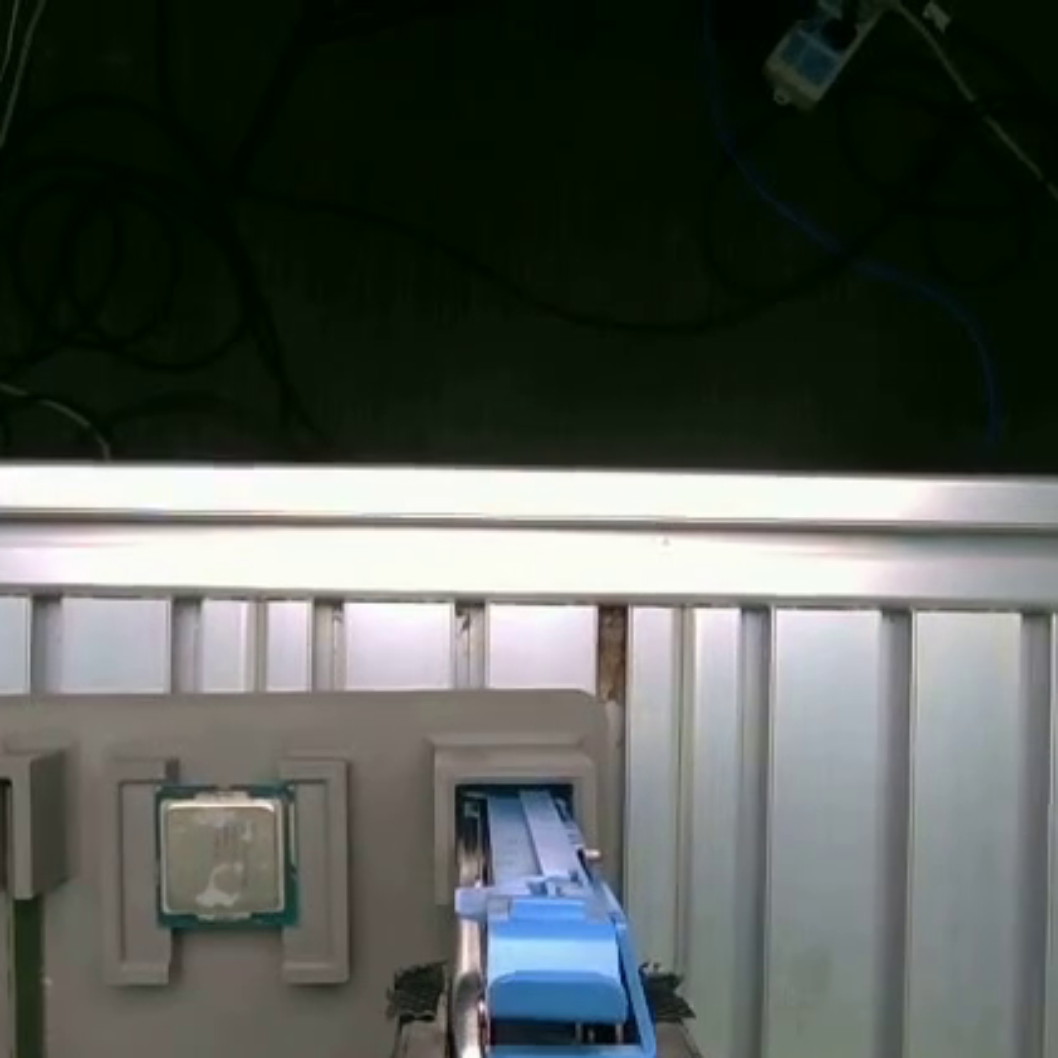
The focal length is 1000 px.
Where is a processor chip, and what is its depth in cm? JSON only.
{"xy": [222, 835], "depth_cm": 25.9}
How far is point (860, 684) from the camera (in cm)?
27.9
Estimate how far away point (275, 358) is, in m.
1.108
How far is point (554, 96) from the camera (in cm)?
109.9
